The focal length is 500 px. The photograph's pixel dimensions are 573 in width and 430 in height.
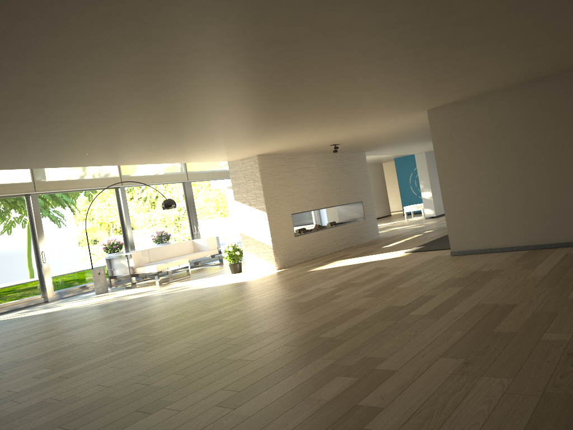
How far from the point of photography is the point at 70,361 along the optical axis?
4249mm

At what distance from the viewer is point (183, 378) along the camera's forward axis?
3230mm

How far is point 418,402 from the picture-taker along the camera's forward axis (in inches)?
89.1

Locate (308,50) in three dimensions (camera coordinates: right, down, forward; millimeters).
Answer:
(139, -1016, 3194)

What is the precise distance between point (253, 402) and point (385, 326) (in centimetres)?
138

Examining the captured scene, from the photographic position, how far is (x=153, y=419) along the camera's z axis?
8.56 feet

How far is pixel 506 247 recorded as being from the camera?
6107 millimetres

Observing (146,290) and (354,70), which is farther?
(146,290)

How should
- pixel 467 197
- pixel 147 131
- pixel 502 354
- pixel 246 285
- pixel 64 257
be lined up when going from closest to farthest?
pixel 502 354, pixel 147 131, pixel 467 197, pixel 246 285, pixel 64 257

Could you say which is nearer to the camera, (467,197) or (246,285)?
(467,197)

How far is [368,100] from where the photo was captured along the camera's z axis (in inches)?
205

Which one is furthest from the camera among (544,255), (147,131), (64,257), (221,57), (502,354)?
(64,257)

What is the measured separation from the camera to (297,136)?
6.98 m

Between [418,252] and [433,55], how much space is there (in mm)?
4134

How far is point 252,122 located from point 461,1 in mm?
2878

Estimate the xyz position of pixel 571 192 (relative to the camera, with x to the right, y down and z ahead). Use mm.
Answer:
(3230, -178, 5633)

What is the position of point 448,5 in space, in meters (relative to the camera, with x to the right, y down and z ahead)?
(0.92, -1.15, 2.81)

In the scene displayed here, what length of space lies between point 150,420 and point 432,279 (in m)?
3.40

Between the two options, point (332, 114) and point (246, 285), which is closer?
point (332, 114)

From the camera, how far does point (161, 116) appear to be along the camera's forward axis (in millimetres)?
4336

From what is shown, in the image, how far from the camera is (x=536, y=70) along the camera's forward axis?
5162mm

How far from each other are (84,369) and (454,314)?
9.39 feet

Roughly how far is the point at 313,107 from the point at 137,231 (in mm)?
7113
